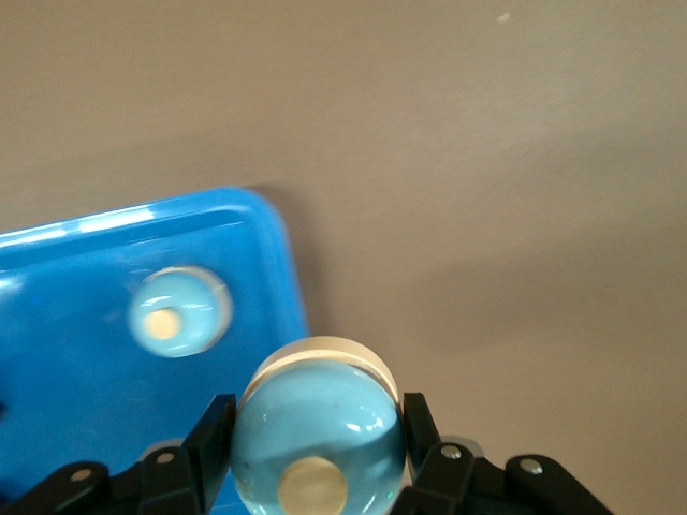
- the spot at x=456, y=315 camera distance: 31.0 cm.
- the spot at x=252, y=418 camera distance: 12.8 cm.
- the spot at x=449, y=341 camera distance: 31.2 cm.
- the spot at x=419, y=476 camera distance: 10.1 cm.
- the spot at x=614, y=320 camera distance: 31.2 cm.
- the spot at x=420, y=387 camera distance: 31.7 cm.
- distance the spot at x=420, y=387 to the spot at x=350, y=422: 20.7 cm.
